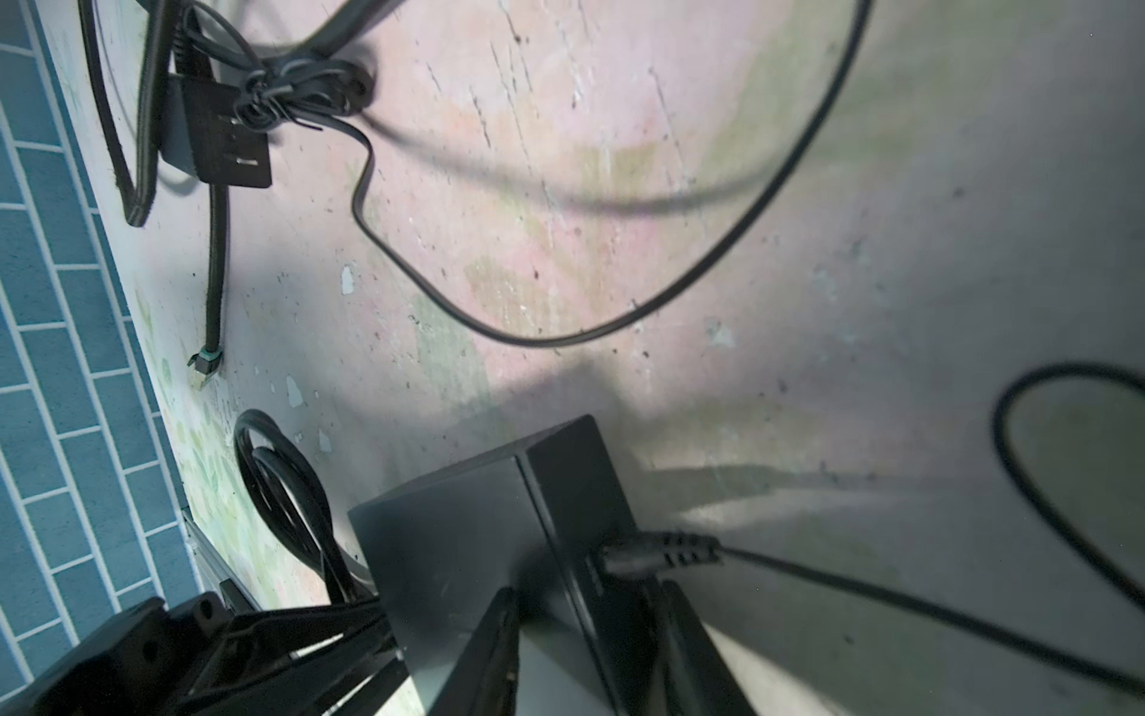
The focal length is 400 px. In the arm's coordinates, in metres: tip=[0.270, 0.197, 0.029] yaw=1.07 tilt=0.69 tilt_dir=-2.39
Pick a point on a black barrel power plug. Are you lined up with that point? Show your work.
Black barrel power plug: pixel (656, 552)
Spot straight below the gripper: (578, 604)
Error right in the image ≈ 0.018 m
Error up in the image ≈ 0.020 m
Image right, in the arm's axes = (cos(yaw), sin(yaw)) = (cos(1.07), sin(1.07)) = (0.480, 0.877)
Image up, in the arm's axes = (-sin(yaw), cos(yaw)) = (-0.877, 0.480)
Move = error right × image right + error up × image up = 0.018 × (0.480, 0.877) + 0.020 × (-0.877, 0.480) = (-0.009, 0.025) m
Goal = tip + move = (0.270, 0.197) + (-0.009, 0.025) = (0.261, 0.222) m
Distance to move = √((-0.009)² + 0.025²) = 0.027 m
Lined up (within 0.02 m)? 0.027 ≥ 0.02, so no
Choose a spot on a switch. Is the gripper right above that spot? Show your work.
Switch: pixel (452, 545)
Spot straight below the gripper: (578, 604)
Error right in the image ≈ -0.028 m
Error up in the image ≈ 0.010 m
Image right, in the arm's axes = (cos(yaw), sin(yaw)) = (cos(1.07), sin(1.07)) = (0.480, 0.877)
Image up, in the arm's axes = (-sin(yaw), cos(yaw)) = (-0.877, 0.480)
Move = error right × image right + error up × image up = -0.028 × (0.480, 0.877) + 0.010 × (-0.877, 0.480) = (-0.022, -0.020) m
Goal = tip + move = (0.270, 0.197) + (-0.022, -0.020) = (0.248, 0.177) m
Distance to move = √((-0.022)² + (-0.020)²) = 0.030 m
Lined up (within 0.02 m)? 0.030 ≥ 0.02, so no
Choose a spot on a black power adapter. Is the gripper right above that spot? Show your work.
Black power adapter: pixel (216, 142)
Spot straight below the gripper: (578, 604)
Error right in the image ≈ -0.175 m
Error up in the image ≈ 0.114 m
Image right, in the arm's axes = (cos(yaw), sin(yaw)) = (cos(1.07), sin(1.07)) = (0.480, 0.877)
Image up, in the arm's axes = (-sin(yaw), cos(yaw)) = (-0.877, 0.480)
Move = error right × image right + error up × image up = -0.175 × (0.480, 0.877) + 0.114 × (-0.877, 0.480) = (-0.184, -0.099) m
Goal = tip + move = (0.270, 0.197) + (-0.184, -0.099) = (0.086, 0.098) m
Distance to move = √((-0.184)² + (-0.099)²) = 0.209 m
Lined up (within 0.02 m)? 0.209 ≥ 0.02, so no
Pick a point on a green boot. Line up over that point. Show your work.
Green boot: pixel (204, 366)
Spot straight below the gripper: (578, 604)
Error right in the image ≈ -0.322 m
Error up in the image ≈ 0.005 m
Image right, in the arm's axes = (cos(yaw), sin(yaw)) = (cos(1.07), sin(1.07)) = (0.480, 0.877)
Image up, in the arm's axes = (-sin(yaw), cos(yaw)) = (-0.877, 0.480)
Move = error right × image right + error up × image up = -0.322 × (0.480, 0.877) + 0.005 × (-0.877, 0.480) = (-0.159, -0.280) m
Goal = tip + move = (0.270, 0.197) + (-0.159, -0.280) = (0.111, -0.083) m
Distance to move = √((-0.159)² + (-0.280)²) = 0.322 m
Lined up before the move (within 0.02 m)? 0.322 ≥ 0.02, so no
